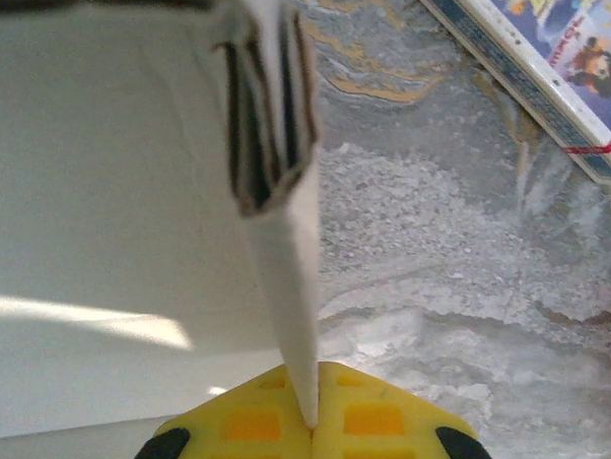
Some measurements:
[request] Let me know the depth of the spot at pixel x=402, y=402.
[reply] 7.1 centimetres.
[request] What's the camera depth reading for the white paper box at x=104, y=193?
[reply] 11.8 centimetres.
[request] What's the depth of the spot at pixel x=606, y=236 in this frame?
[reply] 13.6 centimetres.
[request] closer to camera: the spot at pixel x=438, y=136 or the spot at pixel x=550, y=57?
[reply] The spot at pixel x=550, y=57.
[request] Camera distance of the spot at pixel x=518, y=85?
[reply] 11.5 centimetres.
